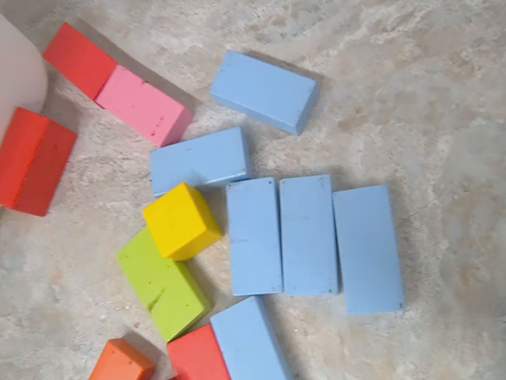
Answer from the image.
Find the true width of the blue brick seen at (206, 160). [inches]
1.2 inches
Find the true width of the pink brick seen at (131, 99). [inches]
1.1 inches
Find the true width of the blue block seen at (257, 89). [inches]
1.3 inches
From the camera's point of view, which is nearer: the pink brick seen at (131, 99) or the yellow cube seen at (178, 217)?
the yellow cube
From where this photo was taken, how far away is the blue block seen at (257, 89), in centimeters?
24.1 centimeters
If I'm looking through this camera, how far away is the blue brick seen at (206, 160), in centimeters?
24.1 centimeters
